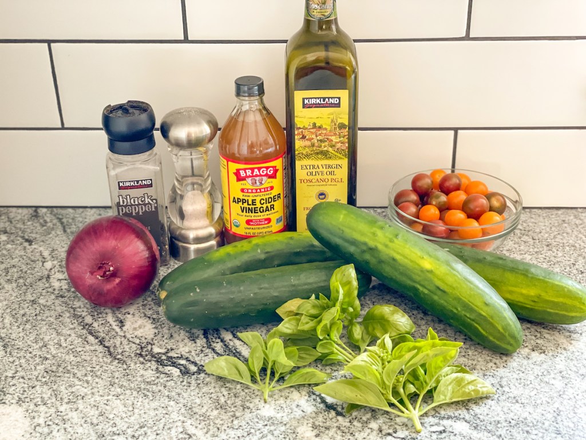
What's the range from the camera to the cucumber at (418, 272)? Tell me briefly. Looks like 953 millimeters.
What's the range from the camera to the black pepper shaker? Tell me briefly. Looks like 1052 millimeters.
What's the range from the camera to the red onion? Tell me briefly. Looks like 994 millimeters.
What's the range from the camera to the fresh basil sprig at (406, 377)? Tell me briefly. Looks like 881 millimeters.
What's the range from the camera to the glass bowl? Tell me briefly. Looks like 1046 millimeters.
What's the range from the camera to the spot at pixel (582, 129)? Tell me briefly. Looks like 1137 millimeters.
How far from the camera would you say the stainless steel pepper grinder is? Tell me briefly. Depth: 1086 millimeters.
